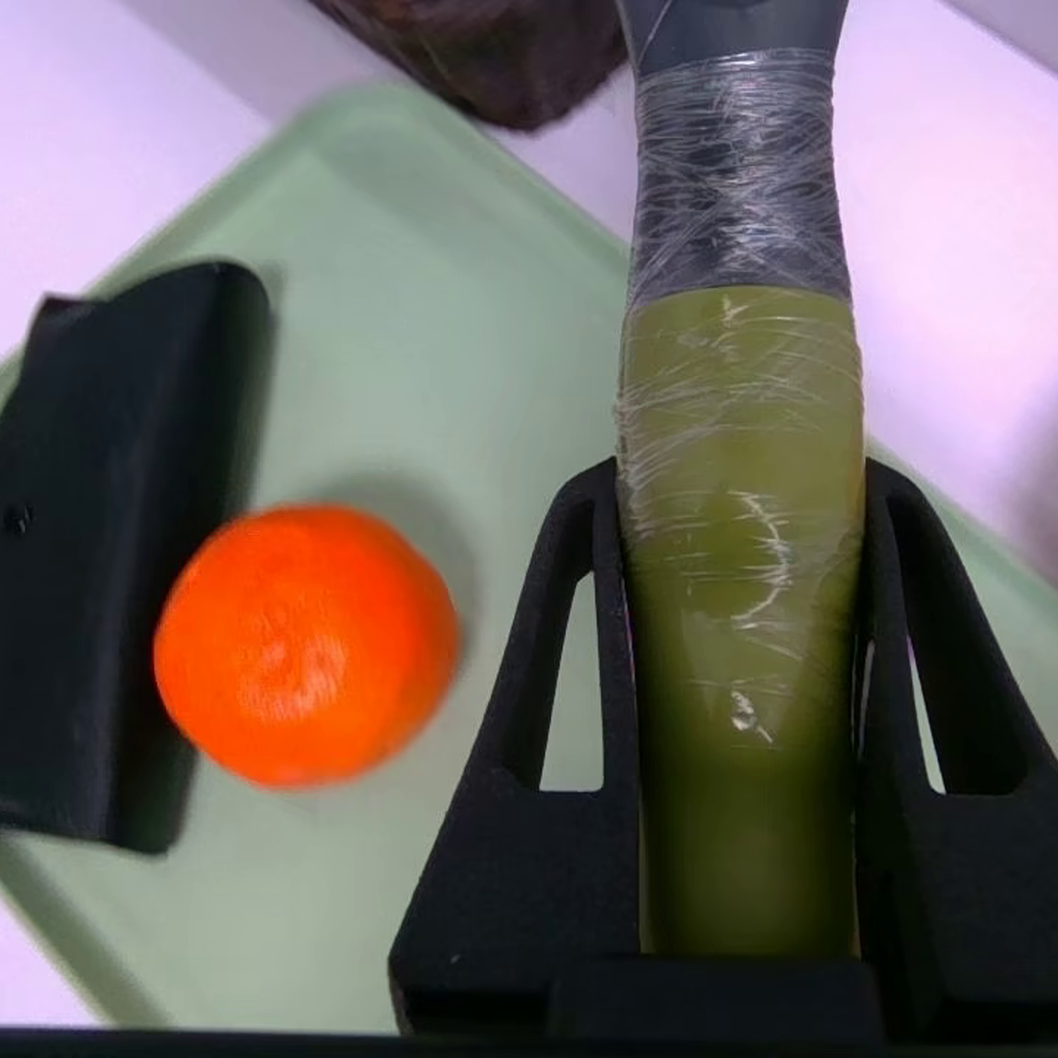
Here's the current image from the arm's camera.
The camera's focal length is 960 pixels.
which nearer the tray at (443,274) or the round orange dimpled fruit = The round orange dimpled fruit
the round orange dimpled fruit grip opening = 6.8 centimetres
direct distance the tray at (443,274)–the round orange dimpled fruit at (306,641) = 16.1 centimetres
